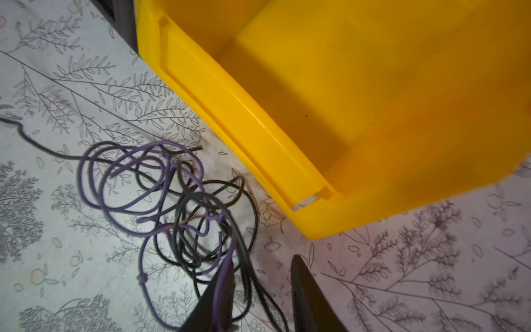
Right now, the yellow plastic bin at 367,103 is 11.0 cm from the gripper tips.
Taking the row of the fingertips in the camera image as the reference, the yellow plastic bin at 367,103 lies above it.
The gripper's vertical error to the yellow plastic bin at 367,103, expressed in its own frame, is 6.7 cm up.
